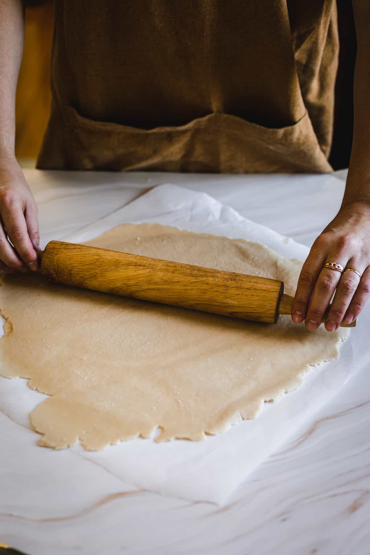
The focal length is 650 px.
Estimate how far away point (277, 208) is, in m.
0.935
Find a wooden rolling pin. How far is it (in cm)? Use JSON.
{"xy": [165, 281], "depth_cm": 71.8}
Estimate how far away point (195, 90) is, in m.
0.889
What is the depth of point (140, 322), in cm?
71.6
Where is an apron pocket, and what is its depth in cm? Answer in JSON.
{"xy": [181, 147], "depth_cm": 97.0}
